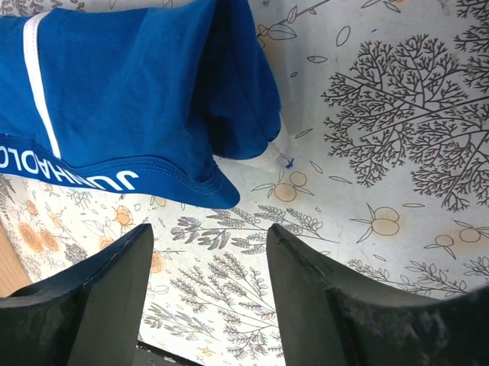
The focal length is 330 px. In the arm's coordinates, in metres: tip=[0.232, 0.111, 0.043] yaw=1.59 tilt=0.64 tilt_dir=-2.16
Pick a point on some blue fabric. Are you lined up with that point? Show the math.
Blue fabric: at (163, 95)
Spot straight below the gripper: (248, 188)
Gap right in the picture ≈ -0.015 m
Gap up in the picture ≈ 0.059 m
Picture right, in the arm's axes = (cos(yaw), sin(yaw)) = (cos(1.59), sin(1.59)) = (-0.019, 1.000)
Picture up, in the arm's axes = (-sin(yaw), cos(yaw)) = (-1.000, -0.019)
Move = gap right × picture right + gap up × picture up = -0.015 × (-0.019, 1.000) + 0.059 × (-1.000, -0.019) = (-0.059, -0.016) m
New position = tip + move = (0.232, 0.111) + (-0.059, -0.016) = (0.173, 0.095) m
Length of the move = √((-0.059)² + (-0.016)²) = 0.061 m
Lined up (within 0.02 m)? 0.061 ≥ 0.02, so no
